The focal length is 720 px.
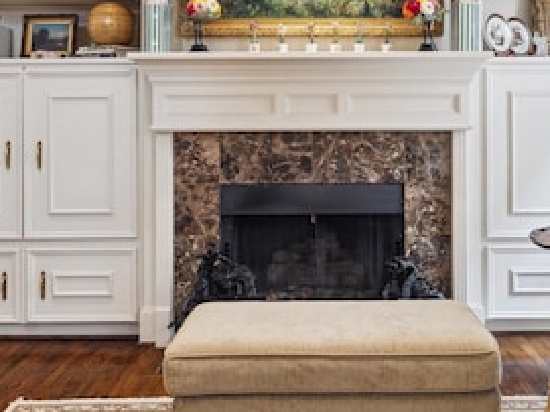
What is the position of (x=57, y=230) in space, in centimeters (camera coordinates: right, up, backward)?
(-120, -12, -408)

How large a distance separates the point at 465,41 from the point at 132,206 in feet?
6.68

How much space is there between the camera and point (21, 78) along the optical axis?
400 cm

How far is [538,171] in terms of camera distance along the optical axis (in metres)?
3.95

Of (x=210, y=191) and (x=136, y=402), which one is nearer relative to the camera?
(x=136, y=402)

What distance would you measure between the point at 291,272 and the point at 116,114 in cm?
133

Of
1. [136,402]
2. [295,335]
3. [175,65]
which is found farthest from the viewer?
[175,65]

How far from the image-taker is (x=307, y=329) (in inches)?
97.6

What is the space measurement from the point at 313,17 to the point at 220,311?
191cm

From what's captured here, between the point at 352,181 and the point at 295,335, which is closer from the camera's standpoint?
the point at 295,335

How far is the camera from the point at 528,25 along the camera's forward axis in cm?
423

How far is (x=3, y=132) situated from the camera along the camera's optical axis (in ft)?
13.3

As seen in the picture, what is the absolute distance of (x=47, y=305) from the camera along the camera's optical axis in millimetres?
4140

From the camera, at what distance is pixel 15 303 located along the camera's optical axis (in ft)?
13.6

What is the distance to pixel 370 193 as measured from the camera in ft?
12.9

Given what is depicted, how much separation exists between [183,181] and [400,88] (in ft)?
4.23

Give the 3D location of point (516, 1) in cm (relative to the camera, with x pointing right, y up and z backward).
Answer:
(149, 126, -424)

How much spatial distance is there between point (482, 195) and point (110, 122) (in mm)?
2114

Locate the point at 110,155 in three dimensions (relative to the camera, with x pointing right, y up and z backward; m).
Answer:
(-0.91, 0.29, -4.02)

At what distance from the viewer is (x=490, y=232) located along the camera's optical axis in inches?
158

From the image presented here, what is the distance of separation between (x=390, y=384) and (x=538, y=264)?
78.7 inches

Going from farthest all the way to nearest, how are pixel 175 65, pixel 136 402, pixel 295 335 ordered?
pixel 175 65, pixel 136 402, pixel 295 335
